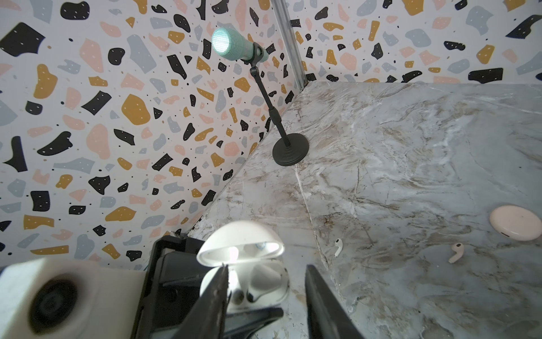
Input: The loose white earbud at 339,245 sideways from the fingers: how far? (in mm) Reply in plain English.
Output: Probably 146mm to the right.
Input: how far sideways is the pale pink earbud at 455,252 from the tool tip
(in mm) Reply in plain English.
Output: For the pale pink earbud at 455,252: 303mm to the right.
Input: Along the direction of approach, how far does the pale pink earbud at 455,252 lie ahead of the tips? (in mm) Reply in plain English.
Output: 148mm ahead.
Input: Compute the distance along the gripper's forward axis from the finger tips to the loose white earbud at 339,245. (in mm) Reply in plain English.
Output: The loose white earbud at 339,245: 205mm.
